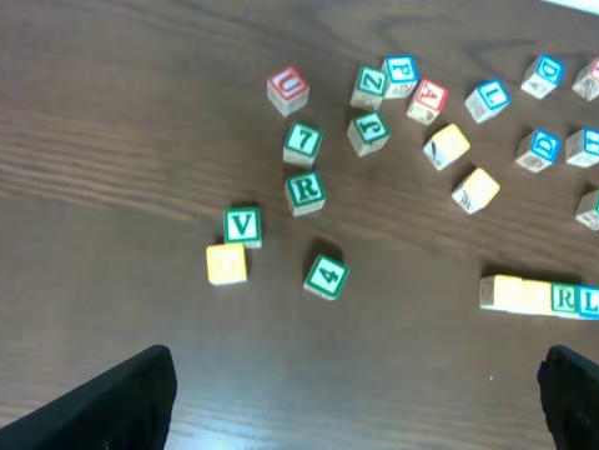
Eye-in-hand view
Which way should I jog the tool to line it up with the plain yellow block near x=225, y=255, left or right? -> Left
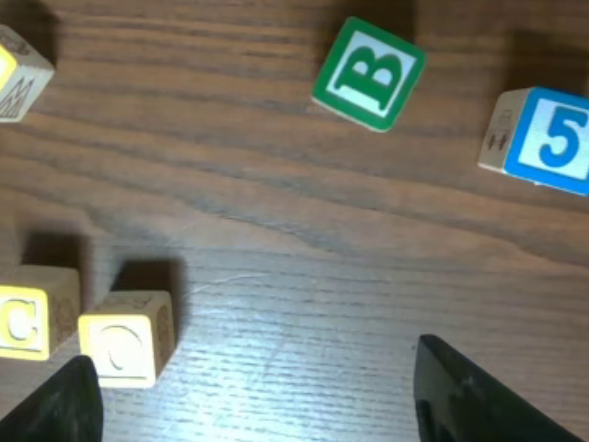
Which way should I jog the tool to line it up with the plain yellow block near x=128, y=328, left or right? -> Left
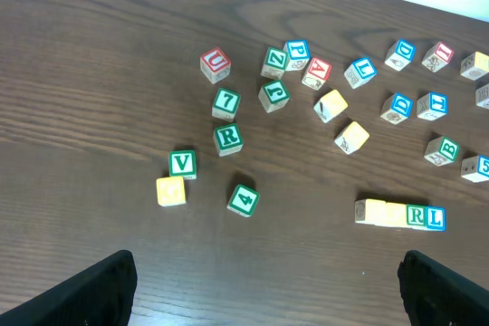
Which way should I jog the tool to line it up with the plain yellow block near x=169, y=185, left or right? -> Left
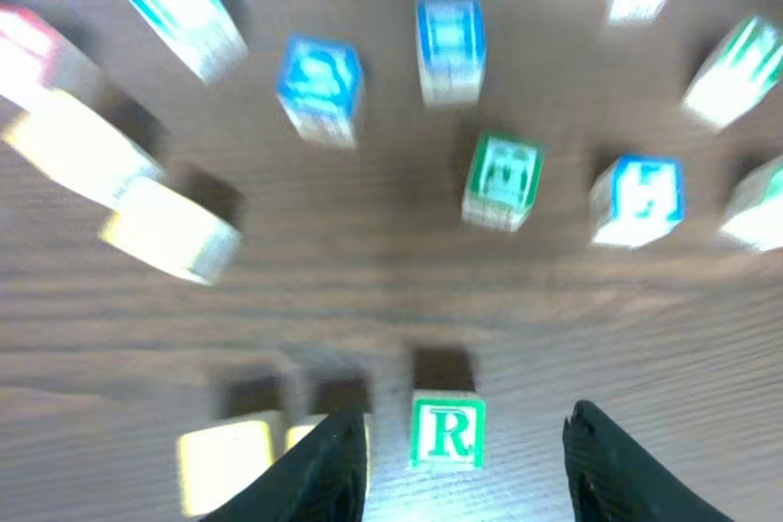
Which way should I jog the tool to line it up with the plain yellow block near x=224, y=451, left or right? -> Left
